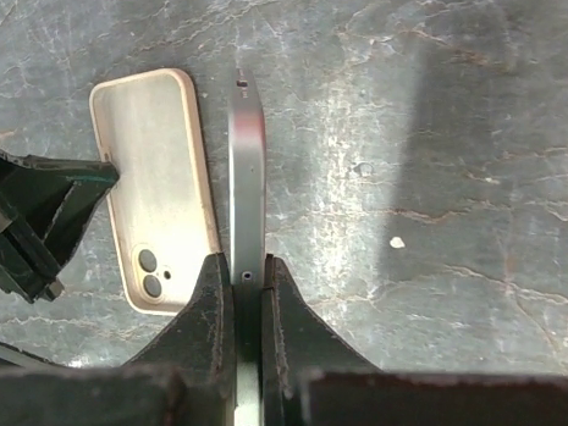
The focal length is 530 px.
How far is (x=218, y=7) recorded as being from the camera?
0.29m

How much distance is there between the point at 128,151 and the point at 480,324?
0.756 feet

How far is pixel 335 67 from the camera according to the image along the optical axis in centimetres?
26.9

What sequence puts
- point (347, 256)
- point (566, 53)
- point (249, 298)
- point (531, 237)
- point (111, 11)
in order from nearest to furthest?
1. point (249, 298)
2. point (566, 53)
3. point (531, 237)
4. point (347, 256)
5. point (111, 11)

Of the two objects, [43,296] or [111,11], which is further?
[111,11]

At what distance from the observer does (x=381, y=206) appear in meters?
0.27

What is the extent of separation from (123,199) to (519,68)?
0.24m

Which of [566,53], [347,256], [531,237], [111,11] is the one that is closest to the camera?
[566,53]

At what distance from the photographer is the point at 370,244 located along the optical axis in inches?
11.09

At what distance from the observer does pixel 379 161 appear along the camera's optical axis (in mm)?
270

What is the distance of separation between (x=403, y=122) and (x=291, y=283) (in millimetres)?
164

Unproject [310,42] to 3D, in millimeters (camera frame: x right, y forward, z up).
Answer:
(14, 271, 88)

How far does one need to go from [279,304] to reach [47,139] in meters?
0.32

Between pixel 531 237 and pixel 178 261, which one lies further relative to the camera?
pixel 178 261

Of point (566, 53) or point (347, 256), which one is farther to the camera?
point (347, 256)

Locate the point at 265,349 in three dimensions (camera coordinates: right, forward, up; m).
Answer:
(-0.003, 0.083, -0.022)

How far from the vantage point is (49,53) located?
347 mm

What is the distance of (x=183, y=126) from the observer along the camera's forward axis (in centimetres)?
31.4

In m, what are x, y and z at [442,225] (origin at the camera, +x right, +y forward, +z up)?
(0.078, 0.264, -0.006)

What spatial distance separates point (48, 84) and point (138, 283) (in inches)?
5.94

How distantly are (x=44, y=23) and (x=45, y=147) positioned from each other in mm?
84

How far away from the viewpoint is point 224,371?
0.242 ft

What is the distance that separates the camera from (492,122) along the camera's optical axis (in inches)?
9.62
